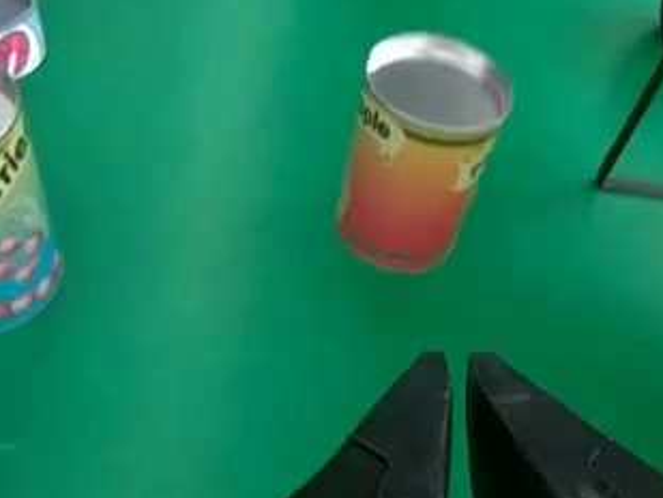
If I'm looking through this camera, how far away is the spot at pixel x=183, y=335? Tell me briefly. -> The spot at pixel x=183, y=335 sits 321mm from the camera.
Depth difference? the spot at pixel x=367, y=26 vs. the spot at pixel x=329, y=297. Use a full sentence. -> Measured from the camera, the spot at pixel x=367, y=26 sits behind the spot at pixel x=329, y=297 by 170mm.
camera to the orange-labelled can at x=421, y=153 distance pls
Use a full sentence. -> The distance between the lens and the orange-labelled can at x=421, y=153 is 303mm.
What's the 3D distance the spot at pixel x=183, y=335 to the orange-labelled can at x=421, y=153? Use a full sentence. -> From the spot at pixel x=183, y=335 to the orange-labelled can at x=421, y=153 it is 133mm.
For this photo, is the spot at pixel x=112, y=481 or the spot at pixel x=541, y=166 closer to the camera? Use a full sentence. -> The spot at pixel x=112, y=481 and the spot at pixel x=541, y=166 differ in depth, and the closer of them is the spot at pixel x=112, y=481.
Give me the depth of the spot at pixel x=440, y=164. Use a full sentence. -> In camera coordinates, the spot at pixel x=440, y=164 has a depth of 306mm.
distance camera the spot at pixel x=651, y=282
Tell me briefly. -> The spot at pixel x=651, y=282 sits 381mm from the camera.
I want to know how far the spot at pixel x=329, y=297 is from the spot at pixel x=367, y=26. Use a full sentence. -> The actual distance between the spot at pixel x=329, y=297 and the spot at pixel x=367, y=26 is close to 253mm.
